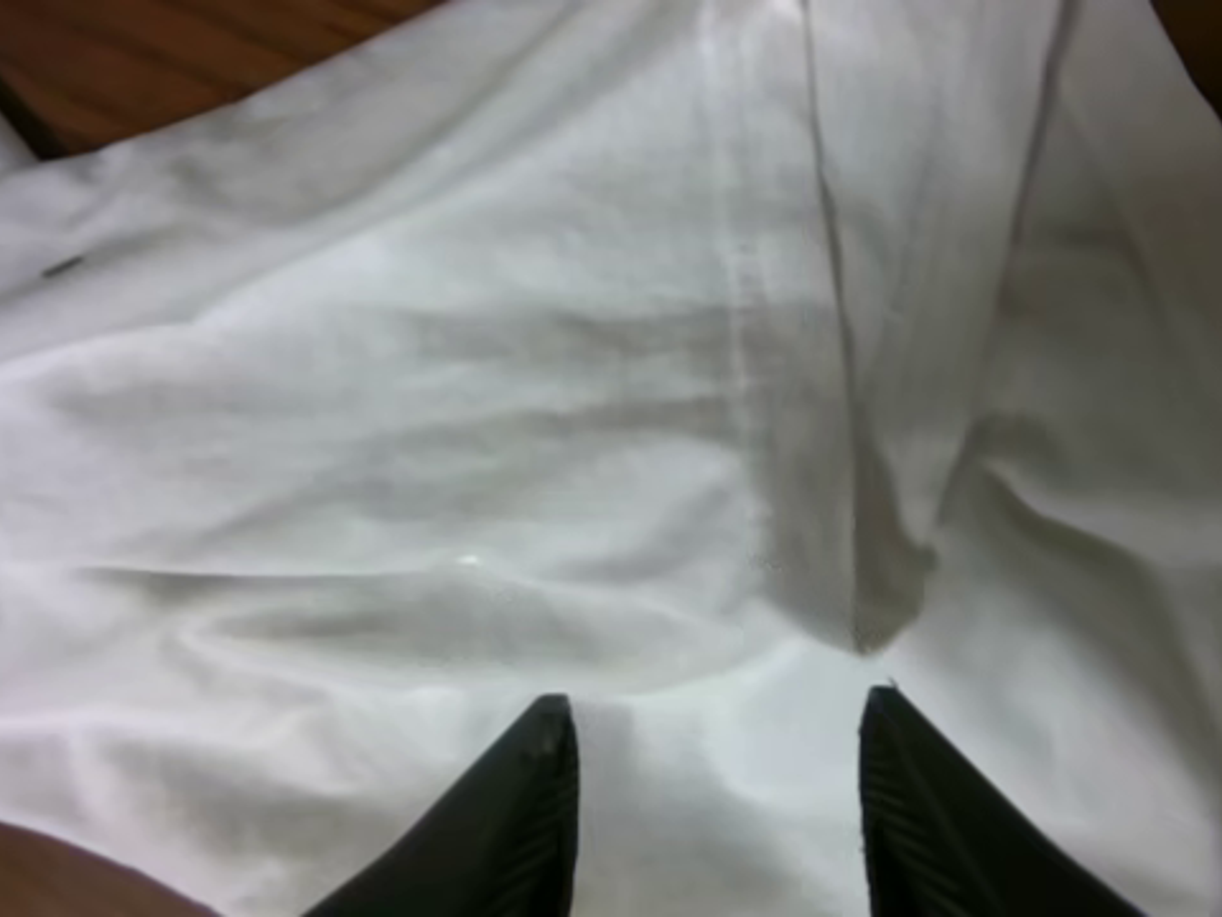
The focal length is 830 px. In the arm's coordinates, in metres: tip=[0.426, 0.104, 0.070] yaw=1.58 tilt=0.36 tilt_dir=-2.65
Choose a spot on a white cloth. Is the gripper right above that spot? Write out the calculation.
White cloth: pixel (683, 360)
Where the gripper would land: (780, 579)
Error right in the image ≈ -0.022 m
Error up in the image ≈ 0.045 m
Image right, in the arm's axes = (cos(yaw), sin(yaw)) = (cos(1.58), sin(1.58)) = (-0.009, 1.000)
Image up, in the arm's axes = (-sin(yaw), cos(yaw)) = (-1.000, -0.009)
Move = error right × image right + error up × image up = -0.022 × (-0.009, 1.000) + 0.045 × (-1.000, -0.009) = (-0.045, -0.022) m
Goal = tip + move = (0.426, 0.104) + (-0.045, -0.022) = (0.381, 0.082) m
Distance to move = √((-0.045)² + (-0.022)²) = 0.050 m
Lined up (within 0.02 m)? 0.050 ≥ 0.02, so no
